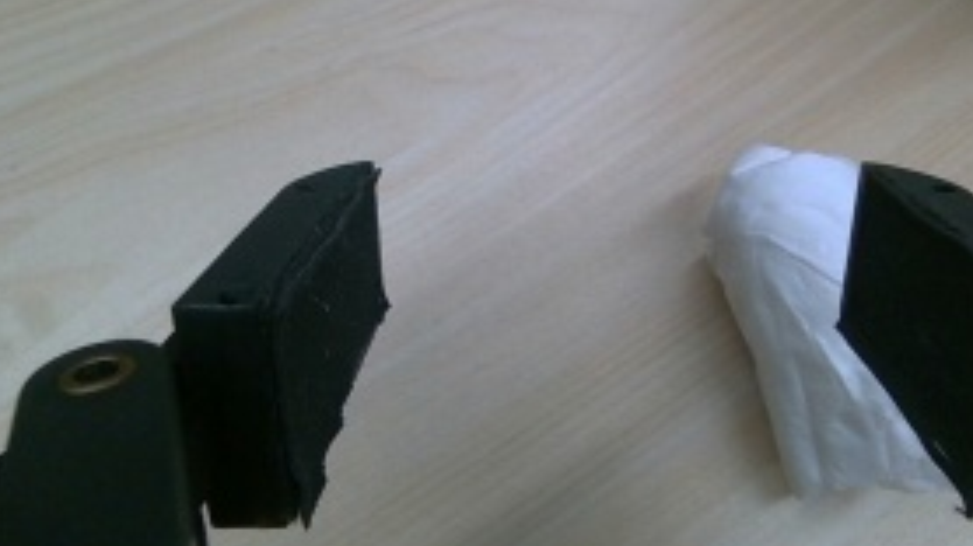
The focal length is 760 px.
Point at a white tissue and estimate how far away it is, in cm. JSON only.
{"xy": [785, 197], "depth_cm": 14.4}
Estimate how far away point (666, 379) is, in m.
0.16
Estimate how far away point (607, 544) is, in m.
0.15
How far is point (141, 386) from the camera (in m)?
0.07
